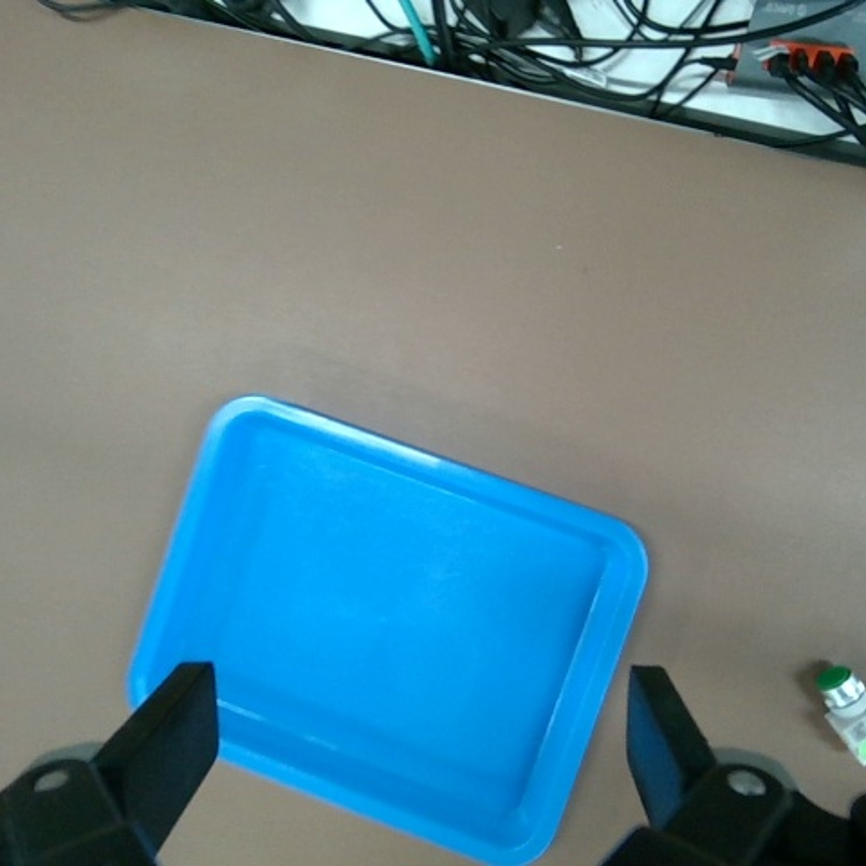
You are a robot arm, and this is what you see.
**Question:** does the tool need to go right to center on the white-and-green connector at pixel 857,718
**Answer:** yep

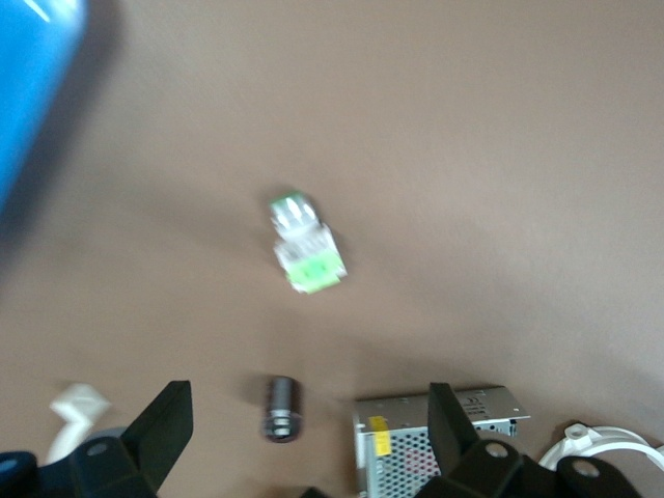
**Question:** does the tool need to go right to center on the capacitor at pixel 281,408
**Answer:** nope

